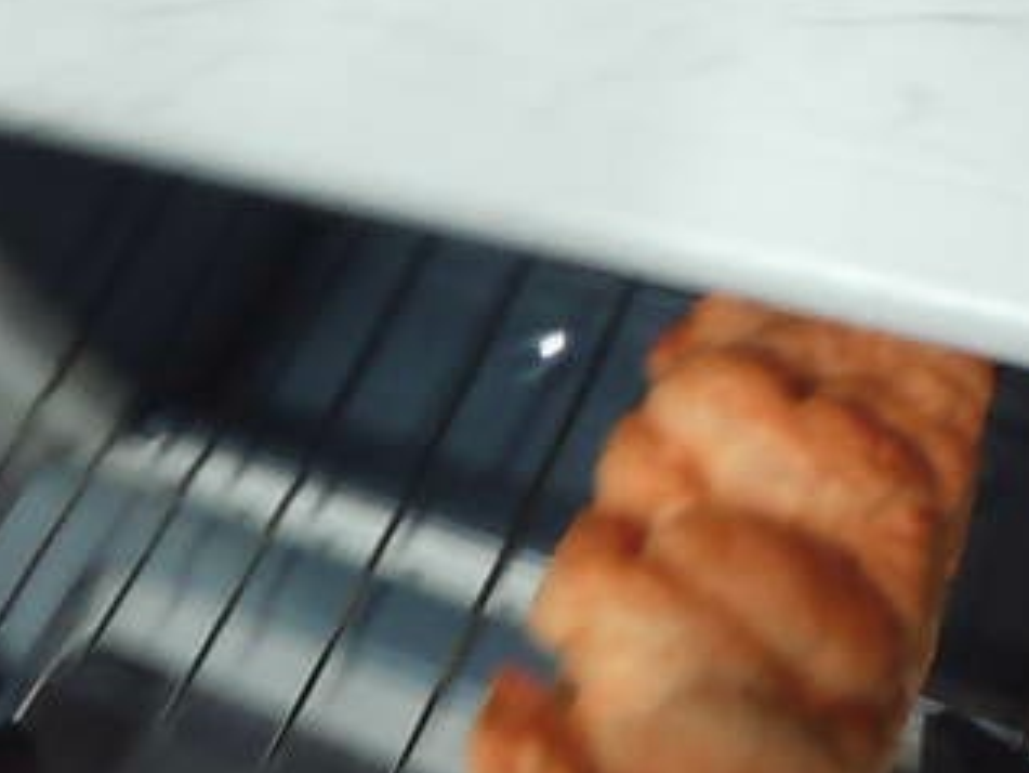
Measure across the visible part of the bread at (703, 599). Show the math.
Real size ~ 5.3 cm
Edge pixels: (560, 548), (920, 678)
Size in the image = sqrt((920 - 560)**2 + (678 - 548)**2) = 383 px
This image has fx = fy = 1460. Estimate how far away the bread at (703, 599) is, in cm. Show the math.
Depth = focal length * real size / size in the image = 1460 * 5.3 / 383 = 20.2 cm
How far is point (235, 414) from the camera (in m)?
0.350
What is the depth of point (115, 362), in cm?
33.1
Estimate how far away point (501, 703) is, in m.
0.210
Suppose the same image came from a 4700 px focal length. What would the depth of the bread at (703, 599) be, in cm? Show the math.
Depth = focal length * real size / size in the image = 4700 * 5.3 / 383 = 65.0 cm
